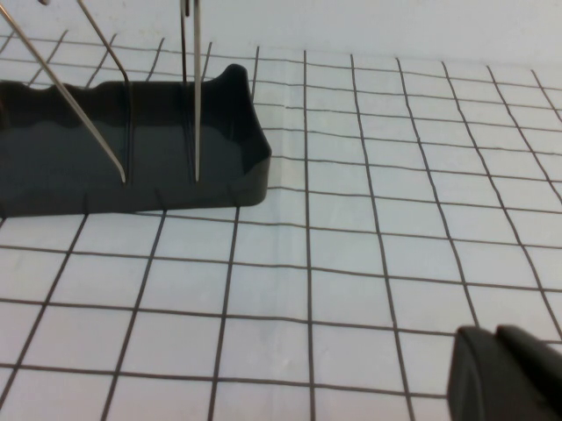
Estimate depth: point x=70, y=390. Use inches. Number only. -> 10.3
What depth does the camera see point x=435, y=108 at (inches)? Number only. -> 19.5
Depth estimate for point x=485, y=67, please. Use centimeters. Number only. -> 56.4
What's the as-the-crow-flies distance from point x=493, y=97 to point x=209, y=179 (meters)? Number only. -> 0.303
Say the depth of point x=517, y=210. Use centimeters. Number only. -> 39.7
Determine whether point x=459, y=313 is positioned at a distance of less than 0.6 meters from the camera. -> yep
